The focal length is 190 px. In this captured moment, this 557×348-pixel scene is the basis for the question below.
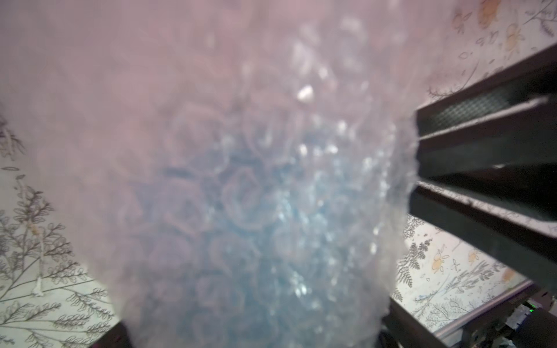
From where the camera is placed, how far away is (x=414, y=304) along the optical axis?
0.724ft

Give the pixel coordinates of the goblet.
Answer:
(256, 241)

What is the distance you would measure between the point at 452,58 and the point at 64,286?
0.293 metres

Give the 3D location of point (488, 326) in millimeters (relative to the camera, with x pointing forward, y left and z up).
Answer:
(259, -288, -184)

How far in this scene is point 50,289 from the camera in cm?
10.8

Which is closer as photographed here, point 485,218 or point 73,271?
point 485,218

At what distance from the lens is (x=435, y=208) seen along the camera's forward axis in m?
0.076

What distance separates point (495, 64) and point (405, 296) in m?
0.217

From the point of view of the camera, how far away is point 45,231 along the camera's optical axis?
101 millimetres

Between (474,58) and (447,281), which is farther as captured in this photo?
(447,281)

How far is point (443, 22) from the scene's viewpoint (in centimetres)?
13.6

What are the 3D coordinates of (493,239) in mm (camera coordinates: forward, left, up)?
(68, -78, -20)

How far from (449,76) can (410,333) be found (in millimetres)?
174

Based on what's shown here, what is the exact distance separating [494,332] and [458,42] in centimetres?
35.6

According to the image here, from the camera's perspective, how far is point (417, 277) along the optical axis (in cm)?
20.9

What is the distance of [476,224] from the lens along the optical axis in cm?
6.9

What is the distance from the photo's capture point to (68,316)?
0.377 ft

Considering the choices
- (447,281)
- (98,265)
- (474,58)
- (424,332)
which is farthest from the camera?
(447,281)
